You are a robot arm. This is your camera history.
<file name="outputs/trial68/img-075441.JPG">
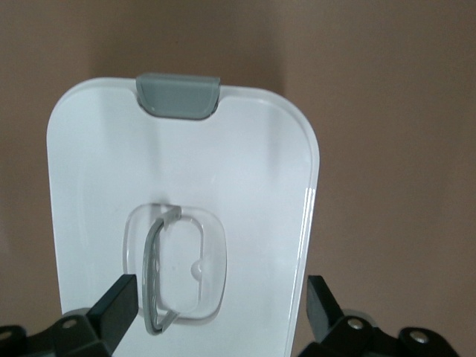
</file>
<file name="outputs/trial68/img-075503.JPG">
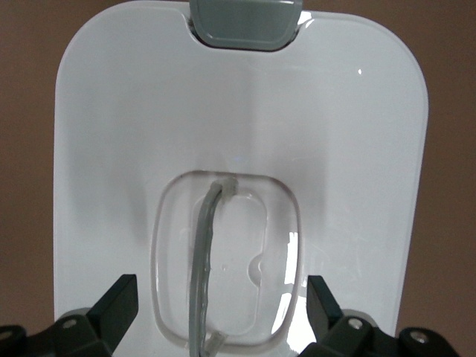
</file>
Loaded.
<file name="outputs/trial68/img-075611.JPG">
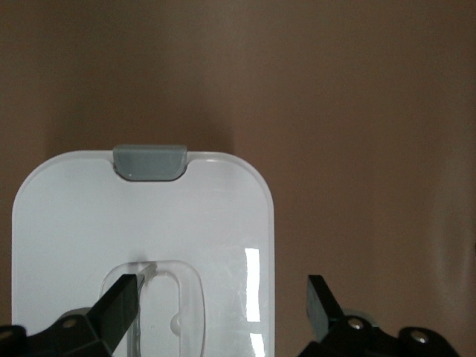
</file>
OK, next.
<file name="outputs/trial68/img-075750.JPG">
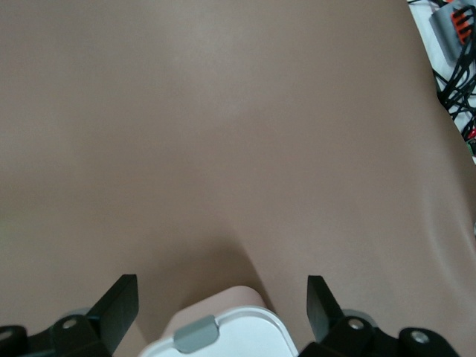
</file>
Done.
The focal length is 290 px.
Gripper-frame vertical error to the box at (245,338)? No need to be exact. Down: 18 cm.
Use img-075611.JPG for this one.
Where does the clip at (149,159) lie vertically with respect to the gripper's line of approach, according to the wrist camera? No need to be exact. Up: 7 cm.
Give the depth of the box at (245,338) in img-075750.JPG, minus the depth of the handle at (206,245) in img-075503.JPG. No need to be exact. 23 cm.
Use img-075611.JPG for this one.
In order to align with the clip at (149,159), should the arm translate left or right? Left.
